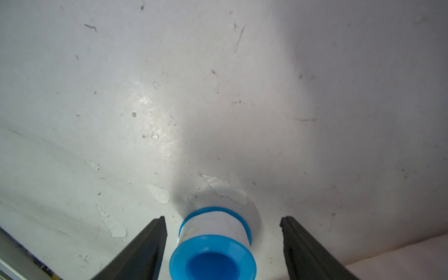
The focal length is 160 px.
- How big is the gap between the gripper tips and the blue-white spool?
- About 1.0 centimetres
